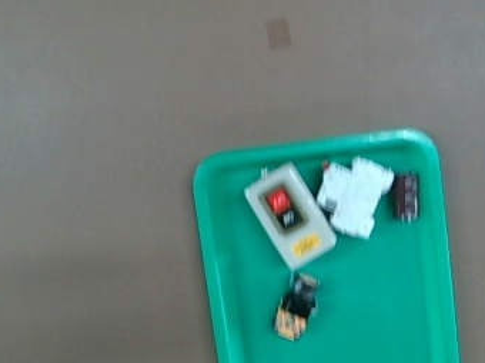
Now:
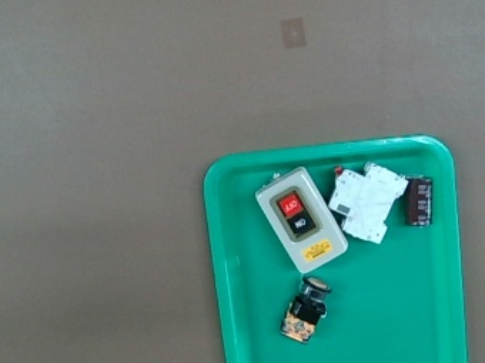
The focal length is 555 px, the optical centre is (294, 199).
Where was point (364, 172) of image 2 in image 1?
[351, 166]
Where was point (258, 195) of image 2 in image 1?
[247, 192]
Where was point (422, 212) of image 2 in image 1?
[410, 205]
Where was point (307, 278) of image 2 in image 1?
[297, 274]
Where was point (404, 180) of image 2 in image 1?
[390, 173]
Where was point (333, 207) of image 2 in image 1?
[320, 201]
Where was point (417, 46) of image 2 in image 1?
[400, 43]
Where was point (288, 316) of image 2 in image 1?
[280, 313]
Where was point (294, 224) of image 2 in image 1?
[283, 219]
